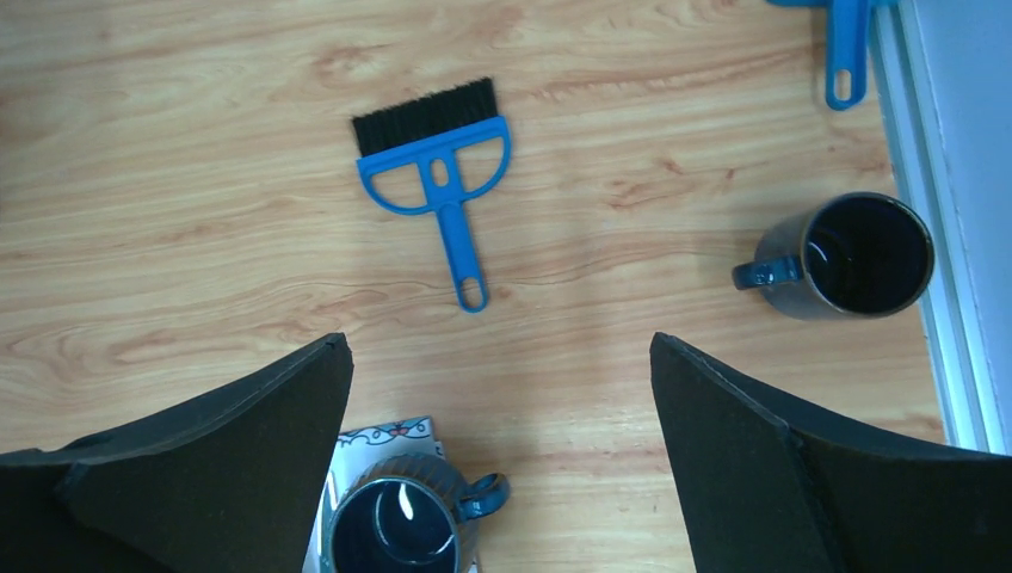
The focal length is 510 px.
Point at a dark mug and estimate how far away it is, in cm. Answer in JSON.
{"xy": [402, 528], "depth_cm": 32.9}
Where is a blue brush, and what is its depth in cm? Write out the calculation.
Location: (415, 131)
Edge pixels: (418, 99), (482, 308)
Apparent size = sqrt((482 - 418)^2 + (308 - 99)^2) = 219 px
Actual size: about 15.3 cm
Depth = focal length * actual size / apparent size = 510 * 15.3 / 219 = 35.6 cm
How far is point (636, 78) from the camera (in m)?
0.35
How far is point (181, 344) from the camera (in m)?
0.36
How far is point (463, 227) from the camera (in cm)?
34.9
